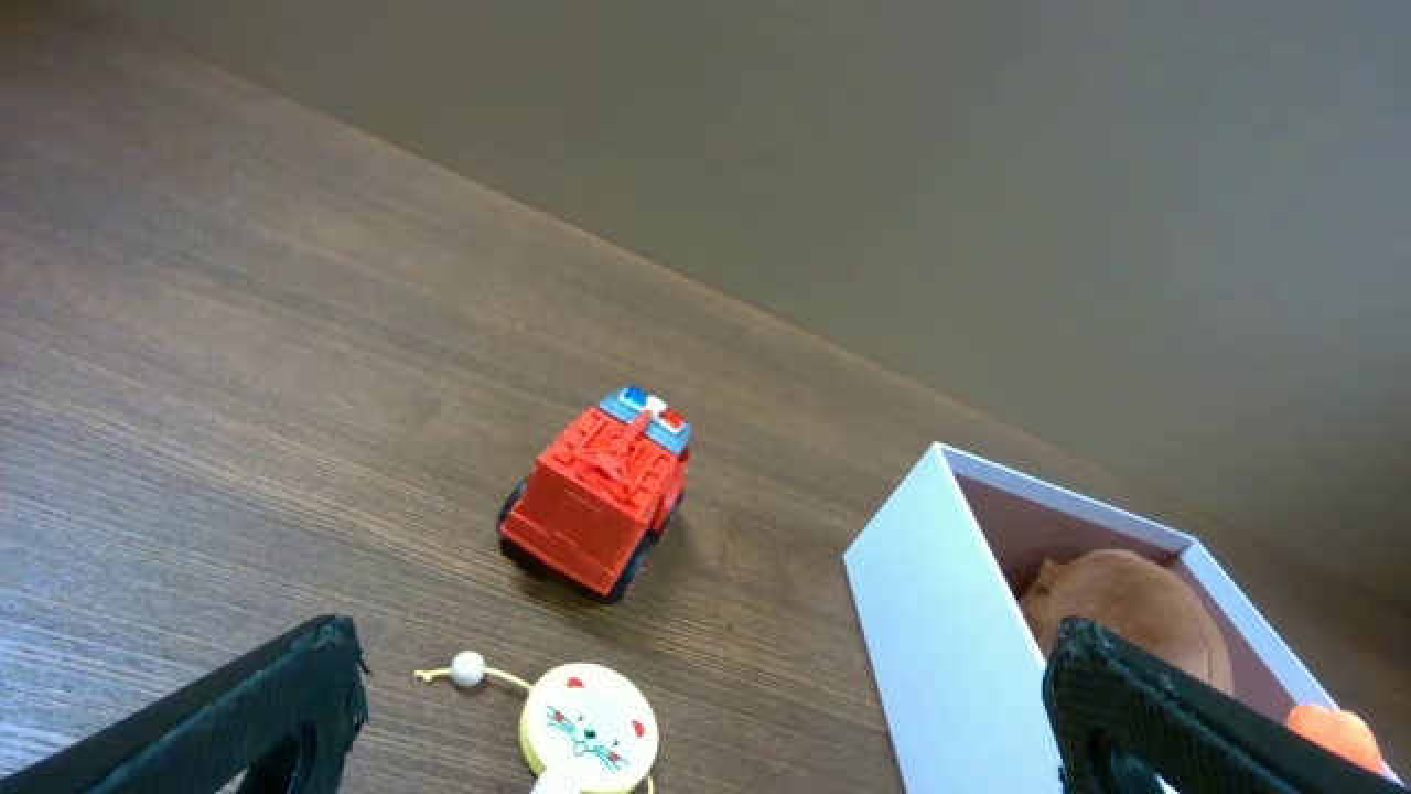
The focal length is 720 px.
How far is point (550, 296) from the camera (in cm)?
49.4
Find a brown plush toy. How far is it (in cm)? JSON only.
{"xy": [1110, 587], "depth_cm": 35.5}
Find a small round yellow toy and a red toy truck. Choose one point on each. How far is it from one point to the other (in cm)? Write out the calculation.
Small round yellow toy: pixel (589, 737), depth ≈ 25.1 cm
Red toy truck: pixel (589, 508), depth ≈ 27.0 cm
Difference in the image plane ≈ 7.8 cm
Depth difference = 27.0 - 25.1 = 1.9 cm
Total distance = sqrt(difference in the image plane^2 + depth difference^2) = sqrt(7.8^2 + 1.9^2) = 8.0 cm
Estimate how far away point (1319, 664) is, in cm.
56.9
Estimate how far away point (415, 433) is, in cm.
34.0
